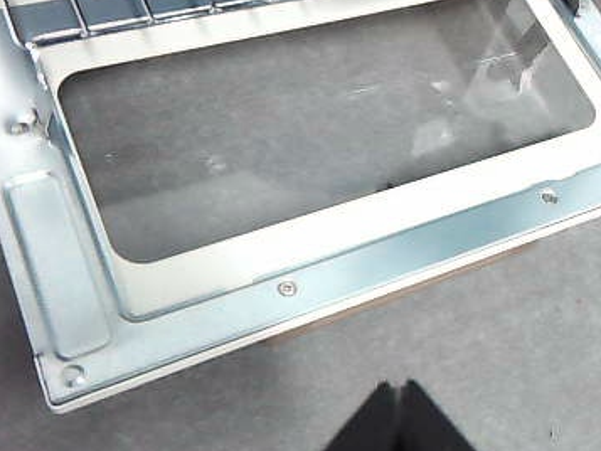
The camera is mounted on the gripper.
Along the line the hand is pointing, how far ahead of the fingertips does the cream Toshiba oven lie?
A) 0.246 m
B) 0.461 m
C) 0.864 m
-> A) 0.246 m
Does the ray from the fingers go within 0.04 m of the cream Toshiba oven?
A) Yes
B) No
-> B) No
